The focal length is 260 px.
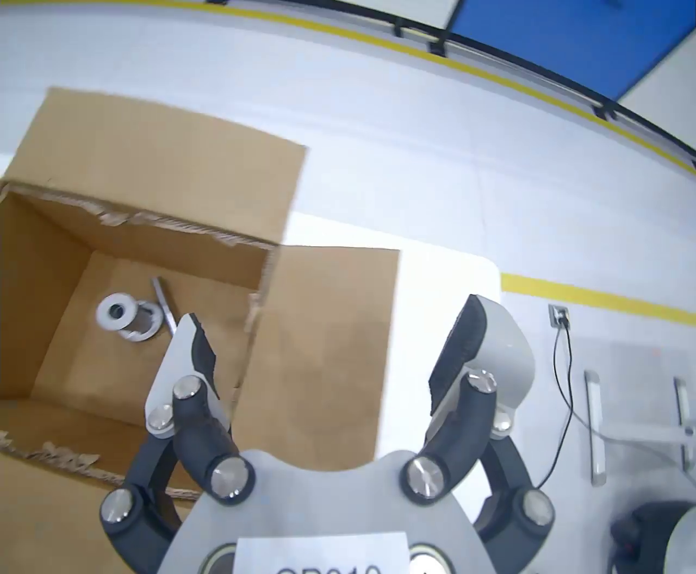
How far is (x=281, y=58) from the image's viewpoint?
4.605 ft

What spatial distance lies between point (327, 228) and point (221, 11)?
6.653 ft

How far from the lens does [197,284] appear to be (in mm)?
387

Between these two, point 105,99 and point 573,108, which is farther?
point 573,108

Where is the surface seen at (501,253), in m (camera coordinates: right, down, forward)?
(0.795, -0.167, 1.307)

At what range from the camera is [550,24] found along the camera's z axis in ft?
4.772

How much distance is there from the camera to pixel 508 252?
1319mm

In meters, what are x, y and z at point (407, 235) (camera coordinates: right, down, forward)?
(0.297, -0.236, 1.219)

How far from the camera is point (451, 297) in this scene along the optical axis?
46.6 cm

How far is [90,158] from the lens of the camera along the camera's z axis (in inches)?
9.83

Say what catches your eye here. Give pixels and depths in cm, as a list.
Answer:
- silver flanged cylinder (122,317): 30.4 cm
- thin metal rod (163,305): 36.6 cm

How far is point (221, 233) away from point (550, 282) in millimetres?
1583

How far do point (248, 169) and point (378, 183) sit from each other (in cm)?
109.4

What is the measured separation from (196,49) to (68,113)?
5.322 feet

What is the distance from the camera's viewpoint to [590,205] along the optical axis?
1565mm

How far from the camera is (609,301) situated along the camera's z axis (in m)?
1.358

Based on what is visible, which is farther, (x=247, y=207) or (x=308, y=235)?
(x=308, y=235)

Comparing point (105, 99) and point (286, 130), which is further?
point (286, 130)
